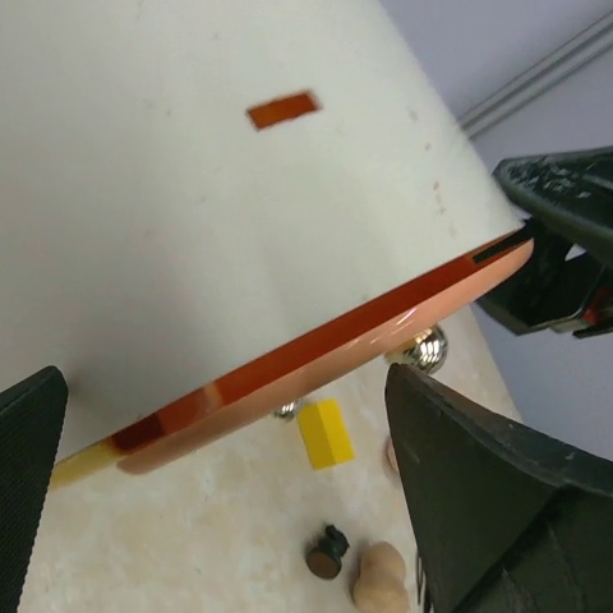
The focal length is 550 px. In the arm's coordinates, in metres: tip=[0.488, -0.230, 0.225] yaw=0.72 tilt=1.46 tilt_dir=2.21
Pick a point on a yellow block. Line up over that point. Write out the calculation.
Yellow block: at (323, 433)
Where the gripper would land: (226, 378)
Offset right in the image ≈ 0.226 m
Offset up in the image ≈ 0.084 m, after correcting for the viewing angle (in raw pixels, the point is below the landing spot)
Image right, in the arm's axes = (cos(yaw), sin(yaw)) = (cos(0.72), sin(0.72)) = (0.752, 0.659)
Image up, in the arm's axes = (-sin(yaw), cos(yaw)) = (-0.659, 0.752)
Move = offset right · image right + offset up · image up = 0.226 · (0.752, 0.659) + 0.084 · (-0.659, 0.752) = (0.115, 0.212) m
New position = tip + move = (0.488, -0.230) + (0.115, 0.212) = (0.603, -0.018) m
Distance to move = √(0.115² + 0.212²) = 0.241 m
Already lined up (within 0.02 m)? 0.241 ≥ 0.02, so no
